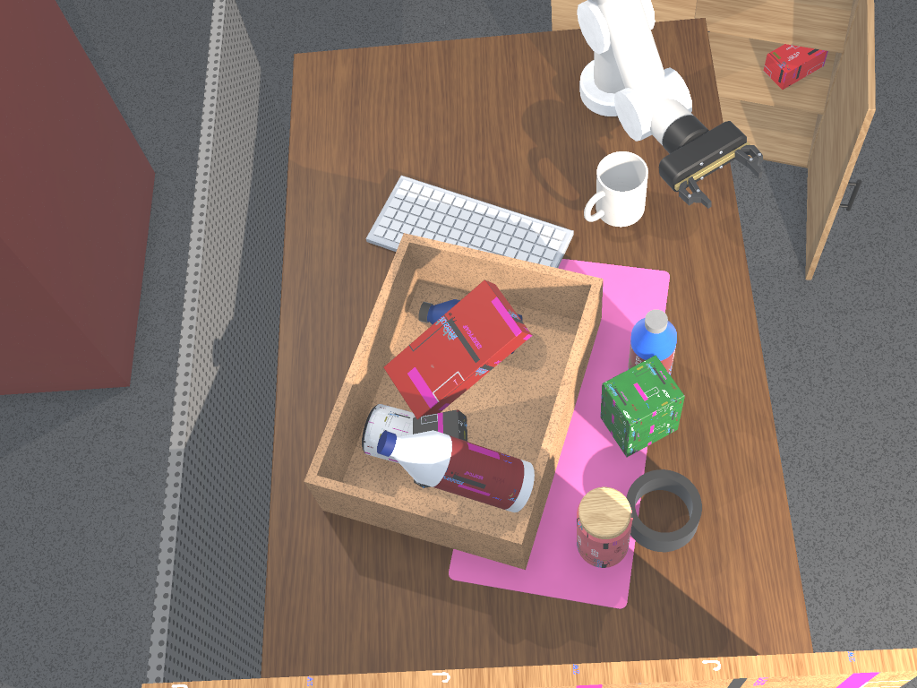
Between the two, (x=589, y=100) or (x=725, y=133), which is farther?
(x=589, y=100)

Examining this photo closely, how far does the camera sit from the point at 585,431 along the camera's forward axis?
1577mm

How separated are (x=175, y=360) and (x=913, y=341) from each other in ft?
5.884

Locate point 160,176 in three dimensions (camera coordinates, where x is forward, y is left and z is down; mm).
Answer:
(3029, 819, -459)

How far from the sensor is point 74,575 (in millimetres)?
2534

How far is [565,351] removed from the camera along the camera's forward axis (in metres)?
1.634

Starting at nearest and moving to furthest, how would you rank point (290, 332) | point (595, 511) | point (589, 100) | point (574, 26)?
point (595, 511)
point (290, 332)
point (589, 100)
point (574, 26)

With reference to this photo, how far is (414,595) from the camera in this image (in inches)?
58.87

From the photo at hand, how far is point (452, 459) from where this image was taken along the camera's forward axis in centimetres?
136.3

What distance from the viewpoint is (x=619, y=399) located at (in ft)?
4.807

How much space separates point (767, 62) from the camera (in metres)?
2.683

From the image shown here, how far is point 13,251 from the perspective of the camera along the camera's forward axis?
7.135 ft

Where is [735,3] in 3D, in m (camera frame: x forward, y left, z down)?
(2.545, -0.640, -0.787)

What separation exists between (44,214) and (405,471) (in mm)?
1185

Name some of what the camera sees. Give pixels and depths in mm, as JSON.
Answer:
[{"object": "bottle", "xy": [462, 468], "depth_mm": 1367}]

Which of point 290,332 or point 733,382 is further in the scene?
point 290,332

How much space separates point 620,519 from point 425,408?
0.991 feet

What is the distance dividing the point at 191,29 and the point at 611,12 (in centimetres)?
197.8
